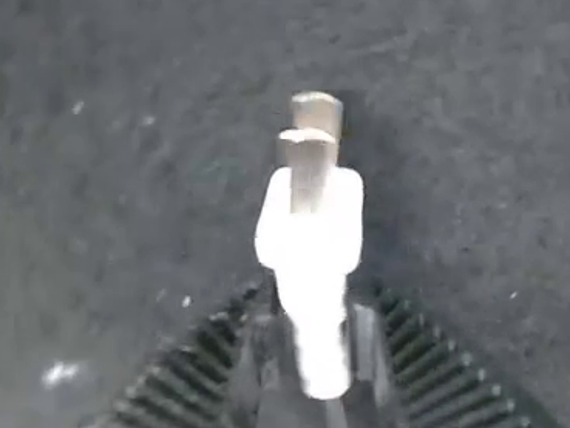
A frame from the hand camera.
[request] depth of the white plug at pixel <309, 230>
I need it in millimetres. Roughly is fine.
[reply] I'd estimate 102 millimetres.
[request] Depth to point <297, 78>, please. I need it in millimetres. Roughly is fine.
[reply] About 107 millimetres from the camera.
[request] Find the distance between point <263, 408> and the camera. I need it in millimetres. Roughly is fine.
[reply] 136 millimetres, roughly.
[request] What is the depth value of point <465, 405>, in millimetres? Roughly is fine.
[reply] 93 millimetres or so.
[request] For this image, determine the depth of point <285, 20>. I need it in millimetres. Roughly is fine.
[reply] Point <285, 20> sits about 103 millimetres away.
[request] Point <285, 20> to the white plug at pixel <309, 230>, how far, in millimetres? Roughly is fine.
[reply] About 31 millimetres, straight-line.
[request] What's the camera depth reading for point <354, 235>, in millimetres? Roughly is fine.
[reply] Estimated at 103 millimetres.
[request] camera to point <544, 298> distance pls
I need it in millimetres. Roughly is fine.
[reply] The depth is 120 millimetres.
